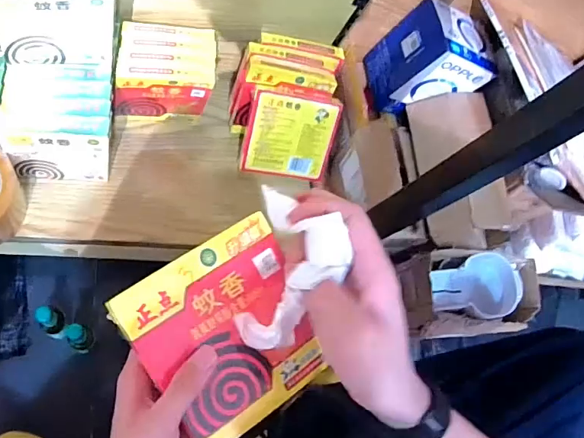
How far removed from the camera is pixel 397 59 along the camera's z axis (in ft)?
2.17

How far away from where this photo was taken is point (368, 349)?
0.937 ft

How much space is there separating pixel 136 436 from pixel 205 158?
0.50 m

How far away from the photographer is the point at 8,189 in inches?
19.81

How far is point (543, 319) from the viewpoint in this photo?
3.447 ft

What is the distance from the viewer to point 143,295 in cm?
29.5

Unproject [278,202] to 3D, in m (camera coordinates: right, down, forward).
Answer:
(-0.009, -0.011, 0.323)

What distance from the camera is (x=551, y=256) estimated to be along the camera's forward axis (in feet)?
2.35

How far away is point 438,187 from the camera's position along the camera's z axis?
0.45m

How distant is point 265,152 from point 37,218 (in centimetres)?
35.0

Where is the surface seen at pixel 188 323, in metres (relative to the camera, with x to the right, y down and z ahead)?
(-0.070, 0.071, 0.309)

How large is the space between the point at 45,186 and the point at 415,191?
49.6 centimetres

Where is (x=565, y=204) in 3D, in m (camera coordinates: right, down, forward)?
(0.422, -0.038, 0.631)

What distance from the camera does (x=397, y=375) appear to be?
28.6 centimetres

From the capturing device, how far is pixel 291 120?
694 millimetres
